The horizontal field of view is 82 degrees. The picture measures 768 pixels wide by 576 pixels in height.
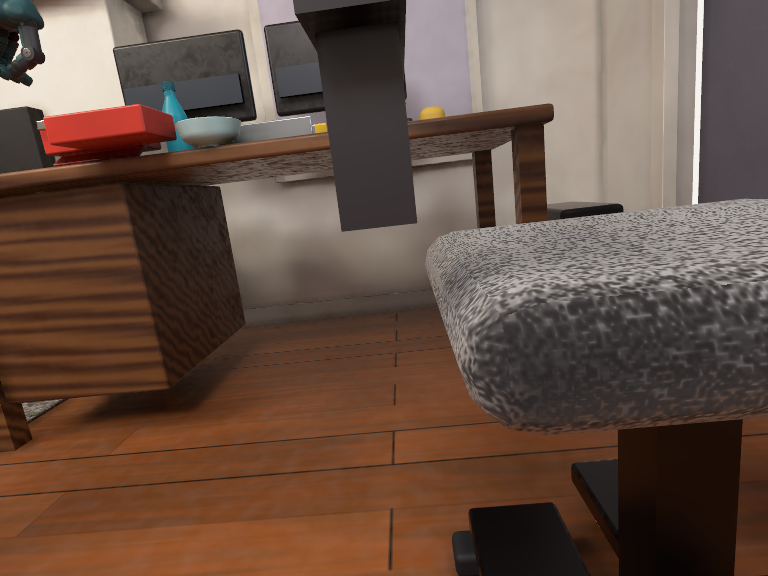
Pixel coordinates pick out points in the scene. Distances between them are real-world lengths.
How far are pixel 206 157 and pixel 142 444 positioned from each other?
78.5 cm

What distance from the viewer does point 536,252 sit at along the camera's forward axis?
36.2 cm

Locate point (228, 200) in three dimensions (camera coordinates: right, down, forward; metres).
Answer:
(-0.770, -0.433, 2.176)

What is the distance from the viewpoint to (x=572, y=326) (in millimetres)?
226

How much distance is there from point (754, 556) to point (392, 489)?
0.582 meters

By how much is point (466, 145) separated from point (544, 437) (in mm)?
850

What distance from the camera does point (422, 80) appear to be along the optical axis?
1978 millimetres

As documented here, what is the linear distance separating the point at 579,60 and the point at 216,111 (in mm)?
1594

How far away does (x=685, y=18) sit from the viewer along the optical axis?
1.494m

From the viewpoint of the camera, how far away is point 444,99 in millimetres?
1991

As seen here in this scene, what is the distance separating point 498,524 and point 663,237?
500 millimetres

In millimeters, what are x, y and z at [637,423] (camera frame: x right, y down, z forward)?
(138, 74, 240)

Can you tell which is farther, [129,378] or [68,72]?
[68,72]

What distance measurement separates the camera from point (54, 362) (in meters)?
1.202

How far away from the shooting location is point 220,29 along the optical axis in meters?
2.015

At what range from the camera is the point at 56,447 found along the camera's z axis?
4.043 feet

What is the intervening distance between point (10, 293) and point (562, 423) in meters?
1.431

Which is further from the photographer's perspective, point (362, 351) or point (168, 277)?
point (362, 351)

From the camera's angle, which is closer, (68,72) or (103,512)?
(103,512)

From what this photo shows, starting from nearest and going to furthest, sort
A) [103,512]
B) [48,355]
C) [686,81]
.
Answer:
[103,512], [48,355], [686,81]

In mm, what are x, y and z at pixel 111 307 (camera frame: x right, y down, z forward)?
(-721, 52, 1163)

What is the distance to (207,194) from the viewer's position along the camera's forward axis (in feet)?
5.165

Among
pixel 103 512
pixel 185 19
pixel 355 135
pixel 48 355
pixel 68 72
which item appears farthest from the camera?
pixel 185 19
